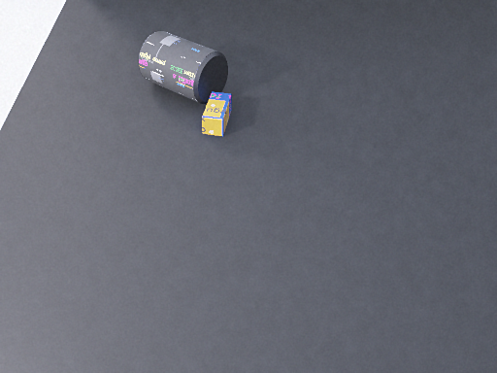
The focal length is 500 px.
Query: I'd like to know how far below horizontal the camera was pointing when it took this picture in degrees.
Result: 41
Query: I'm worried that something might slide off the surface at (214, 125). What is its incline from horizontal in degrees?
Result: 90
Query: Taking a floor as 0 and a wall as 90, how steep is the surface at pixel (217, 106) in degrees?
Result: 0
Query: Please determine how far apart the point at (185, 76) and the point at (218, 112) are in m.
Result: 0.07
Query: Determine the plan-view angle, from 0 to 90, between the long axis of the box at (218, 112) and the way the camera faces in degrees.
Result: 7
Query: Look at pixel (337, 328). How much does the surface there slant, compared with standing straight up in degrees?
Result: 90
